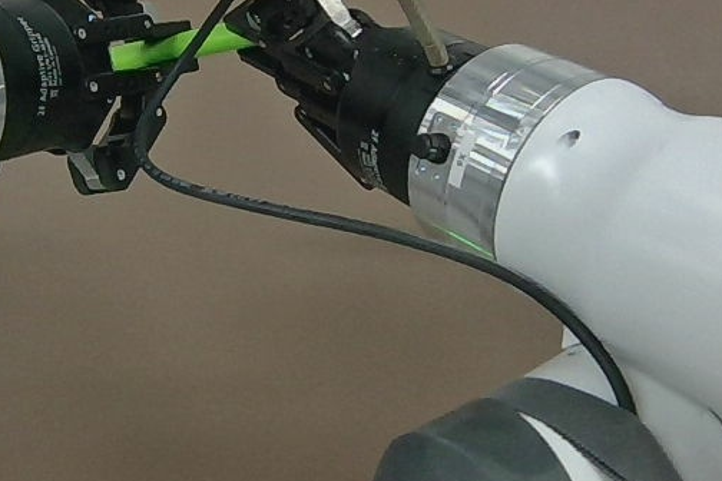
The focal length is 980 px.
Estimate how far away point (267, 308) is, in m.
0.862
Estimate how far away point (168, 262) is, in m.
0.862
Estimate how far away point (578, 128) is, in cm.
33.5
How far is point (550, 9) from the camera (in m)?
0.902
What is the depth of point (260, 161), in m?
0.886
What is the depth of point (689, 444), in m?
0.320
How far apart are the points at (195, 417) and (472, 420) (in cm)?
56.3
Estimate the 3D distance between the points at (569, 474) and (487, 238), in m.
0.085
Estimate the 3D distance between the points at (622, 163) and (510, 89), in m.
0.057
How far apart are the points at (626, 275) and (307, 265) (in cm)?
56.7
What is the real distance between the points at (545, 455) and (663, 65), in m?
0.669
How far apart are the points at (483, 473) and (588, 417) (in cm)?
4.5
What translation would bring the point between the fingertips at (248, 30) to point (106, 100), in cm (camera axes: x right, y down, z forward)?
-6.8, 4.1, -5.3
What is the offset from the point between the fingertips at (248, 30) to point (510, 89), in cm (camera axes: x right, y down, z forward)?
10.2, 4.3, -18.2
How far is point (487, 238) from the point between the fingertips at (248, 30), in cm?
23.1
